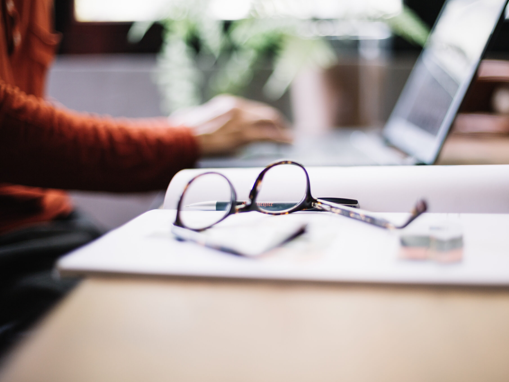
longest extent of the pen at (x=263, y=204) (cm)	13.2
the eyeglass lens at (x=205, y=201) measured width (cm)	5.0
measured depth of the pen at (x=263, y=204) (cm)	40.8
